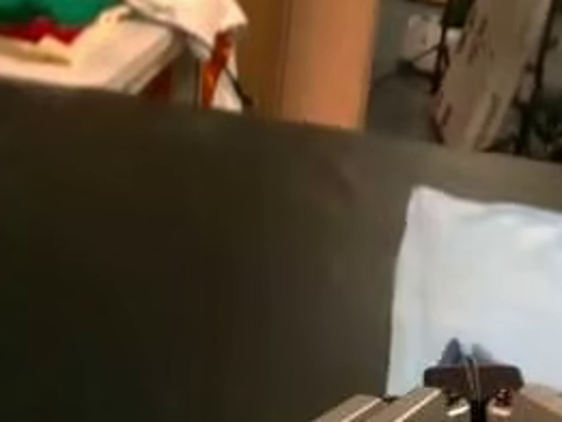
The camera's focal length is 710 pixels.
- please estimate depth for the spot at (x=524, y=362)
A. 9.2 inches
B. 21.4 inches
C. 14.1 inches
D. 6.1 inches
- C.
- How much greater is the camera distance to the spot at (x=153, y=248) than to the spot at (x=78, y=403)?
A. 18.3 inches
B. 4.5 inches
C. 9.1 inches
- B.
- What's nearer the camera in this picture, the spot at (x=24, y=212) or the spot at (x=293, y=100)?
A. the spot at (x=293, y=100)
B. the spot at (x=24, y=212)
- B.
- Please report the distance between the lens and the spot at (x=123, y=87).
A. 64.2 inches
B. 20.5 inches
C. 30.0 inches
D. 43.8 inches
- C.
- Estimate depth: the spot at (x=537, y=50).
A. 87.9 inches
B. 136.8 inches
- A.
